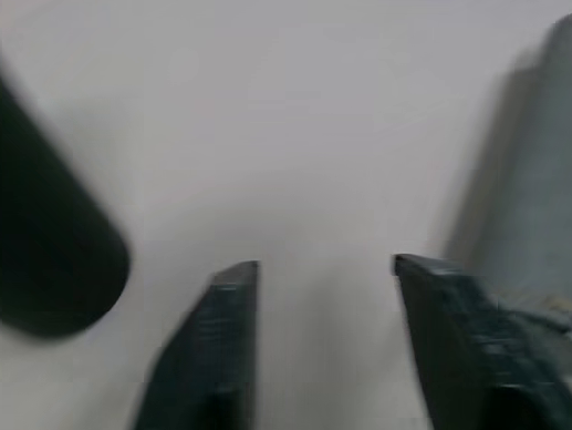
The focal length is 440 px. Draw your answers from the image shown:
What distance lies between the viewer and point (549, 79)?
17.9 cm

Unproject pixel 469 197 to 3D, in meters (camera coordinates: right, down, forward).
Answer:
(0.073, -0.007, 0.173)

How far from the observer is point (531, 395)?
60 millimetres

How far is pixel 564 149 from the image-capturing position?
0.503 feet

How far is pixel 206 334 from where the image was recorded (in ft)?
0.230

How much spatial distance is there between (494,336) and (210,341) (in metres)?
0.044

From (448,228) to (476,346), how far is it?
10.6cm

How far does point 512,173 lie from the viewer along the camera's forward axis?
156mm

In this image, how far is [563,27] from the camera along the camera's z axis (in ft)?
0.634

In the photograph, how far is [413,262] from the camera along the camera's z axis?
0.096 m

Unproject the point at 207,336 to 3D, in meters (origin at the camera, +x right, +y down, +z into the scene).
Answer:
(-0.013, 0.020, 0.070)

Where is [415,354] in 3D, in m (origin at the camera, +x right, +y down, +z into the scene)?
(0.027, 0.029, 0.091)

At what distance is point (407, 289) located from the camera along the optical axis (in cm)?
9.7

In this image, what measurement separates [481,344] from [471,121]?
15.5 cm

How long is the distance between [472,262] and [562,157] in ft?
0.167

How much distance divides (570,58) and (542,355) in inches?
6.49

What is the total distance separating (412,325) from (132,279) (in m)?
0.124

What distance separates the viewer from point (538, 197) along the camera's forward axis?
5.65 inches
